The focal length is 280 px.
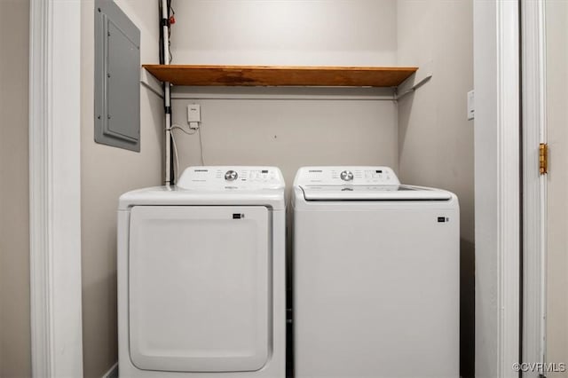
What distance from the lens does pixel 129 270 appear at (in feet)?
3.43

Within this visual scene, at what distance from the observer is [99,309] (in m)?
1.18

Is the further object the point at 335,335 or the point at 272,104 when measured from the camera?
the point at 272,104

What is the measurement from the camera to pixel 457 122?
1294mm

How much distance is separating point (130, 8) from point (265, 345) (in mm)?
1726

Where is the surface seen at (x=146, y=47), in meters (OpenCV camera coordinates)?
(-0.80, -0.83, 1.64)

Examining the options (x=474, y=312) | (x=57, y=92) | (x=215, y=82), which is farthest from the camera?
(x=215, y=82)

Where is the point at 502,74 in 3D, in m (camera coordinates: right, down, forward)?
(0.75, -0.39, 0.96)

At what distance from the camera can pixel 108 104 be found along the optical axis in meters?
1.21

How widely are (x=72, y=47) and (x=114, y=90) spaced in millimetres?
299

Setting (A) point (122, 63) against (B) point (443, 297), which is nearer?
(B) point (443, 297)

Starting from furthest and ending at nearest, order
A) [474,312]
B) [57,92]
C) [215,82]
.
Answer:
[215,82] → [474,312] → [57,92]

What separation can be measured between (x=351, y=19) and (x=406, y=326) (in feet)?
6.24

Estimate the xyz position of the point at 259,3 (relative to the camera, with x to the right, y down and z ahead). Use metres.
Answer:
(-0.17, -1.26, 1.91)

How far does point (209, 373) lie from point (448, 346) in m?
0.92

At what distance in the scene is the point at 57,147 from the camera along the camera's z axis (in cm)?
92

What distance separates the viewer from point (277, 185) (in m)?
1.54

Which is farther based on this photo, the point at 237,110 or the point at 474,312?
the point at 237,110

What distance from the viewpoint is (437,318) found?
107 cm

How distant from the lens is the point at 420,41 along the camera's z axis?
161cm

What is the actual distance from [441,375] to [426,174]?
0.97 meters

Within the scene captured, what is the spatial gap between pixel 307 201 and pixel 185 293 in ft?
1.88

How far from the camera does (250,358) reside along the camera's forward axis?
106 centimetres
